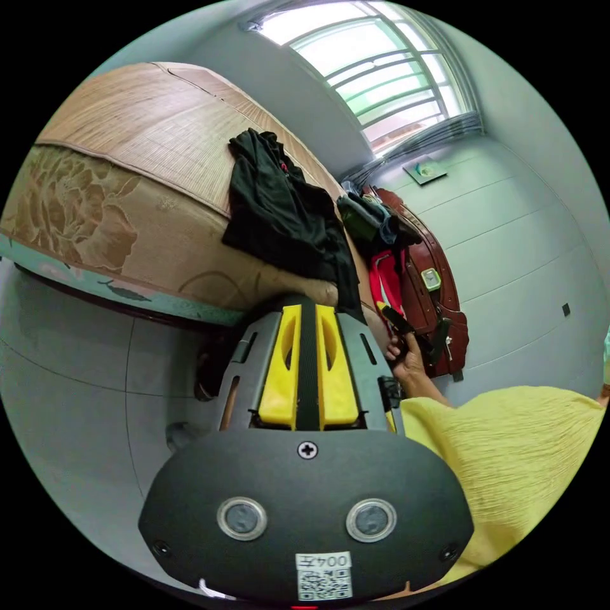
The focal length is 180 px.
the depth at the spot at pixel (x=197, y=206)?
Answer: Maybe 24 cm.
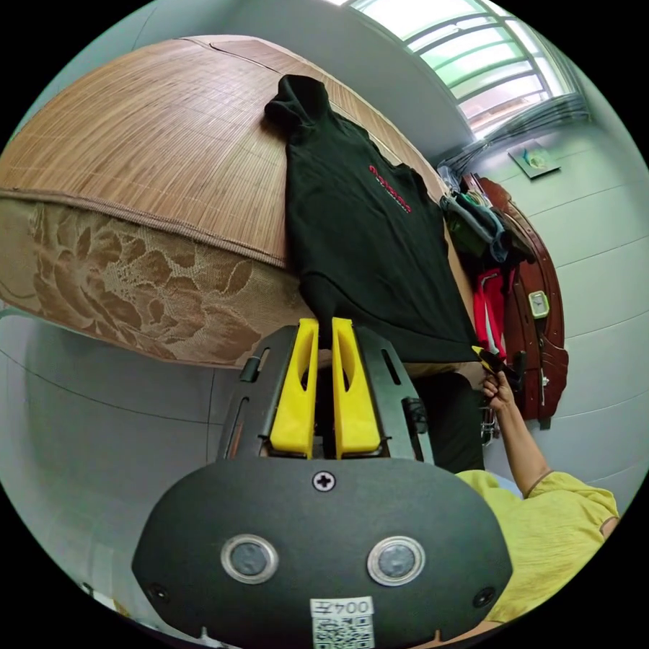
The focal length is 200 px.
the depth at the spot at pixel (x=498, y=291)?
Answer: Maybe 113 cm.
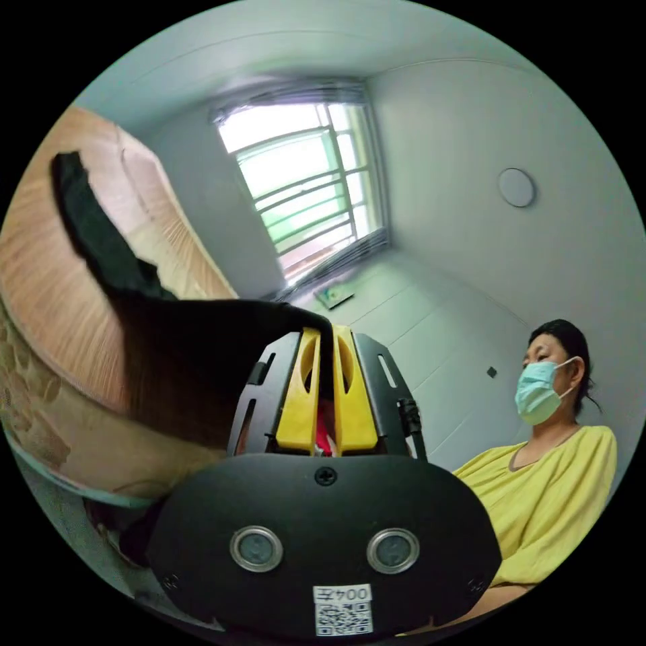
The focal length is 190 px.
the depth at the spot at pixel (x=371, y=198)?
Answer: Maybe 307 cm.
